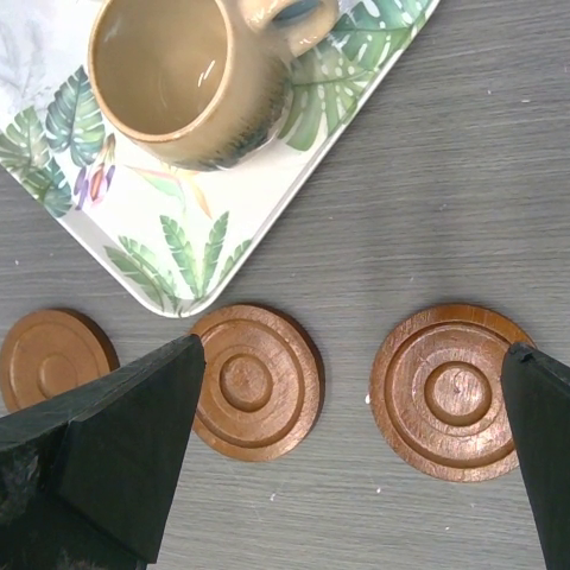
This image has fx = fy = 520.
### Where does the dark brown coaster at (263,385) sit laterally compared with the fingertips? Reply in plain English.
Should be 6.3 cm to the left.

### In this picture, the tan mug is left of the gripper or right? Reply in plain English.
Easy: left.

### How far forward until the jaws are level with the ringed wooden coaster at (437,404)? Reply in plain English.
About 6.8 cm, forward only.

